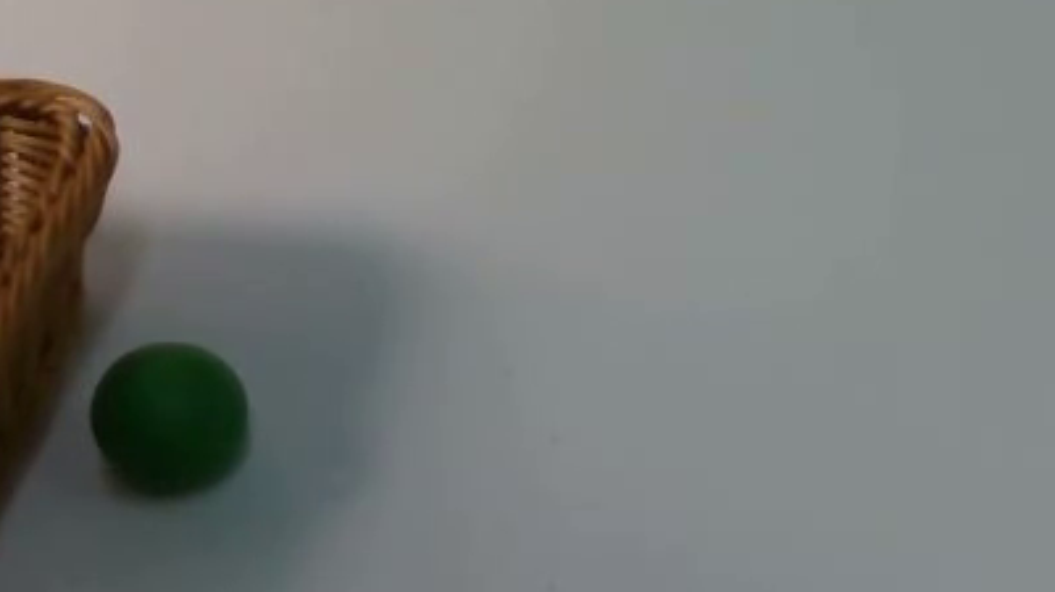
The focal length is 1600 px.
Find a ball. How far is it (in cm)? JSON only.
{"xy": [169, 419], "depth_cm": 47.3}
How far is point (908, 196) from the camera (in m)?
0.58
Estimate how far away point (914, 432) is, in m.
0.50
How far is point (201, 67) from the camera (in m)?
0.64
